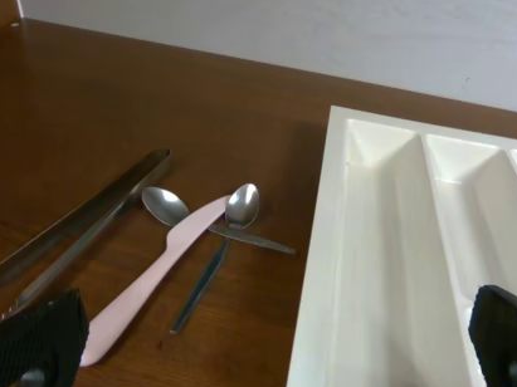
(1) how far ahead of the gripper tips is the pink knife along its axis
I need it in mm.
Solution: 111 millimeters
(2) Relative to the TCP, is the pink knife off to the right? Answer yes or no.
Solution: No
(3) how far left-right is the spoon at 243,202 relative to the hand
I need it in mm.
Solution: Left: 31 millimeters
(4) Teleop check — nudging the hand 400 millimeters forward, would it still be short of the spoon at 243,202? Answer yes or no.
Solution: No
